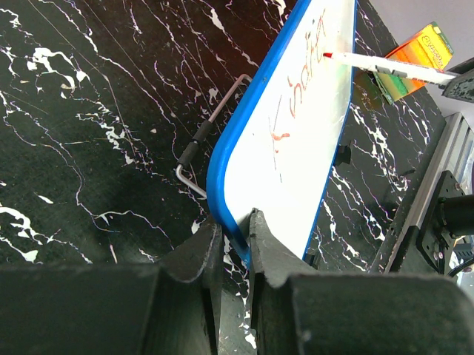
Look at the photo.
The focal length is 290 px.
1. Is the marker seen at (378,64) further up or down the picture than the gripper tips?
The marker seen at (378,64) is further up in the picture.
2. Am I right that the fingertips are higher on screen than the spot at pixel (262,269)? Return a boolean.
True.
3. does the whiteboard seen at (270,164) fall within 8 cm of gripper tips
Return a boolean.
True
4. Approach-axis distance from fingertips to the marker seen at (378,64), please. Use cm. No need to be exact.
12 cm along the approach axis.
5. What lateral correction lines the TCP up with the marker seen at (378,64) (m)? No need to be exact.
Close to 0.10 m right.
